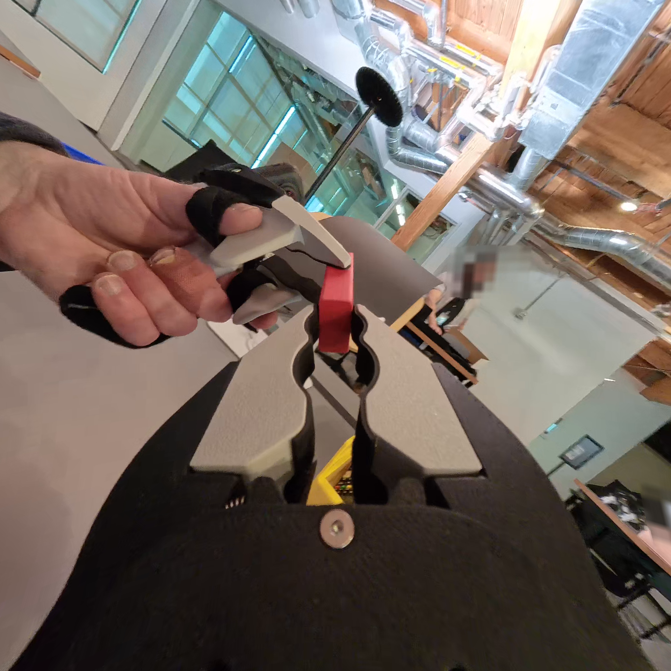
Which one is less deep in the scene, the block @ 336,314 or the grey table @ 72,399? Tell me briefly.
Answer: The block, it seems.
Which one is less deep in the scene, the spot at pixel 178,15 or the spot at pixel 44,214? Tell me briefly.
Answer: The spot at pixel 44,214, it seems.
Which one is less deep in the scene, the spot at pixel 274,185 or the spot at pixel 307,81? Tell me briefly.
Answer: The spot at pixel 274,185, it seems.
Which one is less deep in the scene, the spot at pixel 96,116 or the spot at pixel 497,200? Tell me briefly.
Answer: The spot at pixel 497,200, it seems.
The spot at pixel 486,30 is how far from the camera? Tell me briefly.
Answer: Estimated at 2.70 meters.
